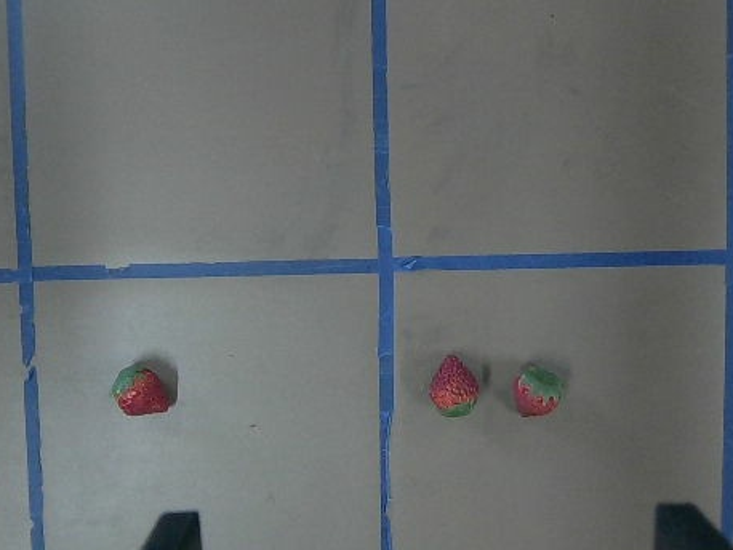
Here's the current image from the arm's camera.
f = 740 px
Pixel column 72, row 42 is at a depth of 19.1 inches.
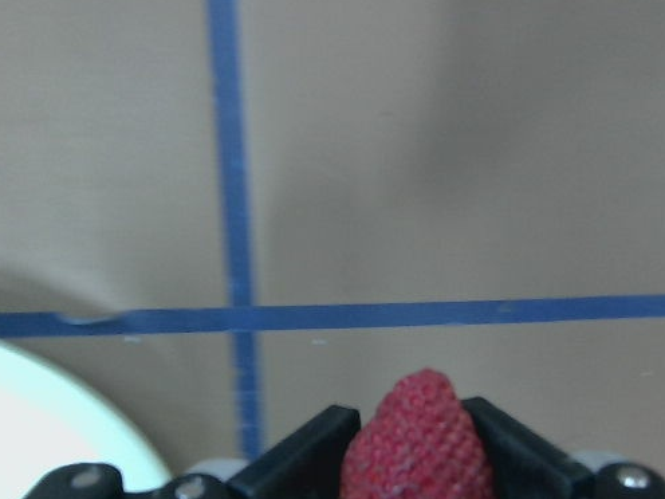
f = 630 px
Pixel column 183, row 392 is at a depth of 9.4 inches.
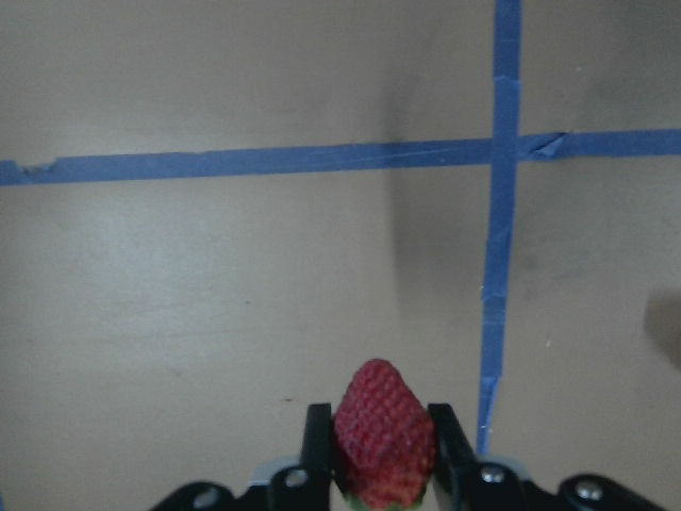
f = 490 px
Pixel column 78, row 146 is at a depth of 7.4 inches.
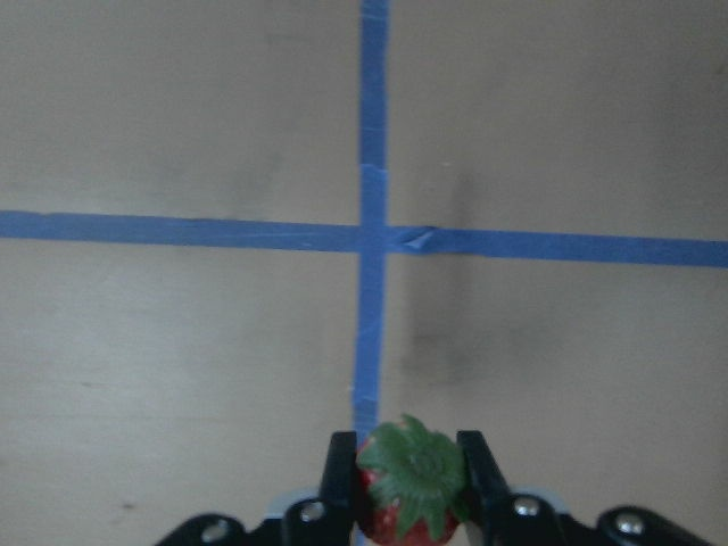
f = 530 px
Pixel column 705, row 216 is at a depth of 8.0 inches.
